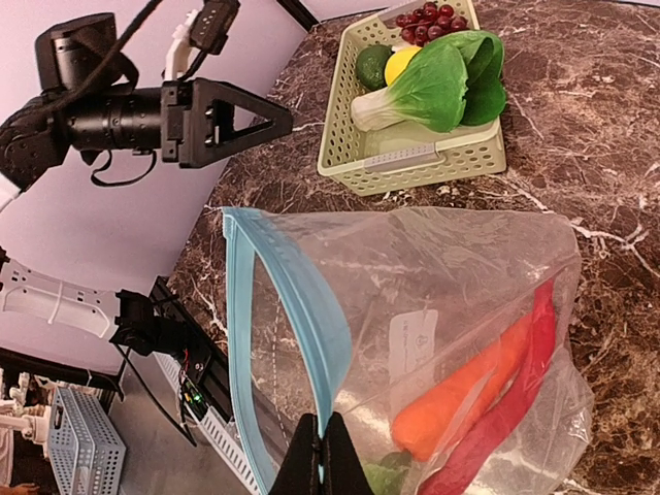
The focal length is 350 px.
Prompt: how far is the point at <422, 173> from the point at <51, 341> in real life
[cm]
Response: Best guess: 78.6cm.

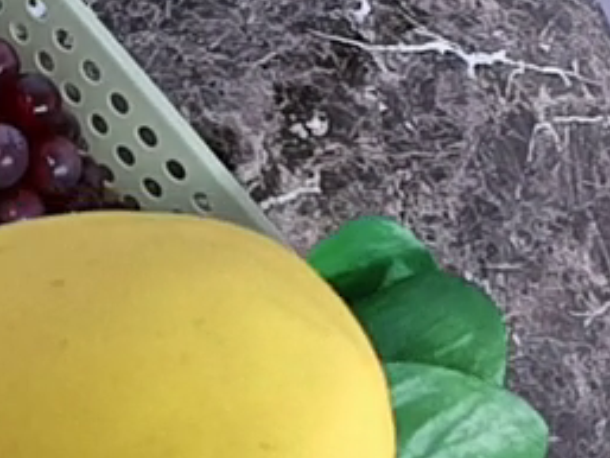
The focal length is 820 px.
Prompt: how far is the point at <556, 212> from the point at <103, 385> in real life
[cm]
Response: Best guess: 51.3cm.

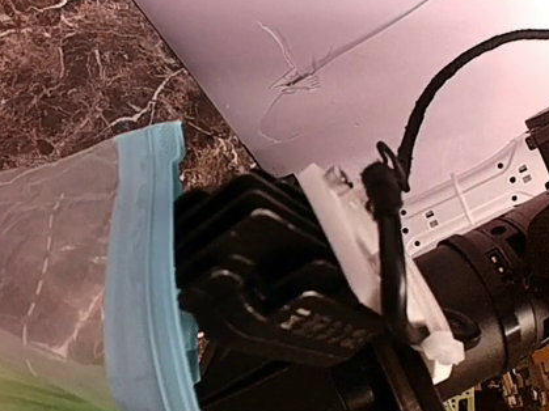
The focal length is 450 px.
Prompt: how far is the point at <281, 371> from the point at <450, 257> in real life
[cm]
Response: Best guess: 7.7cm.

